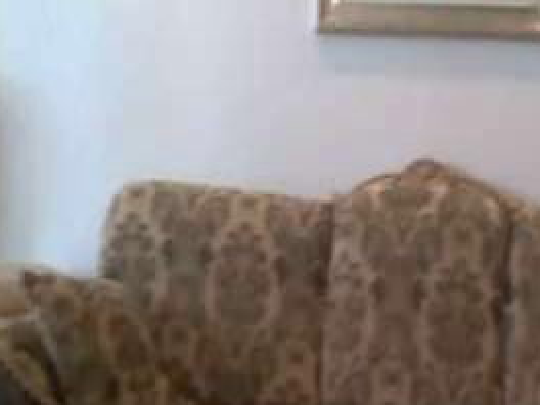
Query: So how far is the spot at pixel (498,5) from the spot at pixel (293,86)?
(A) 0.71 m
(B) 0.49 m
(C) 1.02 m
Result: A
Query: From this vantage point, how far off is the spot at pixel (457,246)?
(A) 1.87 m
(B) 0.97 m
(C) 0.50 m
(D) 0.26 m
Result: A
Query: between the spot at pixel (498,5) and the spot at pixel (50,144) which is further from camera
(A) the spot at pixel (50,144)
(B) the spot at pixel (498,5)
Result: A
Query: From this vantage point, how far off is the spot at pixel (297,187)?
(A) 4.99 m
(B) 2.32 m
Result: B
